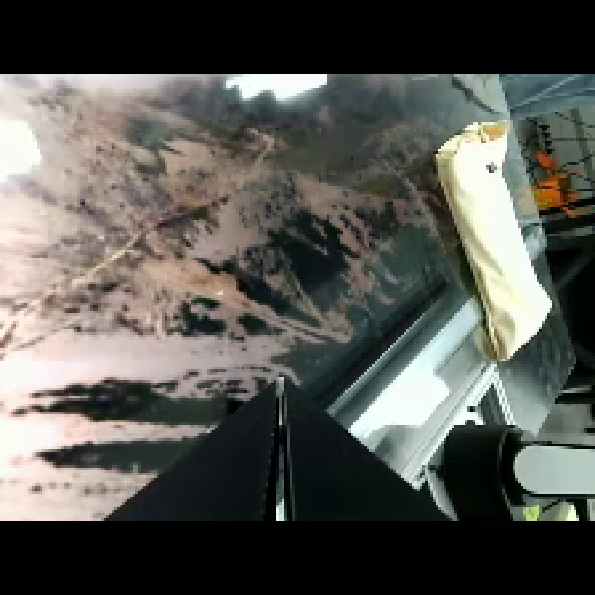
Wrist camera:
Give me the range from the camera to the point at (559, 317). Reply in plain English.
By my estimate, the point at (559, 317) is 1.117 m from the camera.
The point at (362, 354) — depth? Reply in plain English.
The distance between the lens and the point at (362, 354) is 0.681 m.
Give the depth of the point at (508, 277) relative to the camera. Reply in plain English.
The point at (508, 277) has a depth from the camera of 0.894 m.
